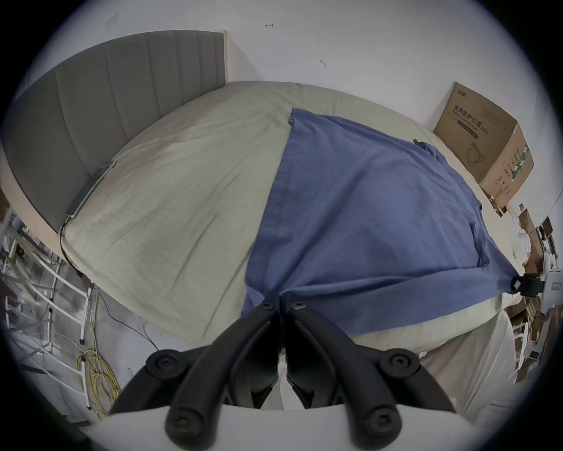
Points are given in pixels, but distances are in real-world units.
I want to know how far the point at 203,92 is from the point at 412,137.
~940 mm.

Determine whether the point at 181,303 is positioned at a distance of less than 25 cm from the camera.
Yes.

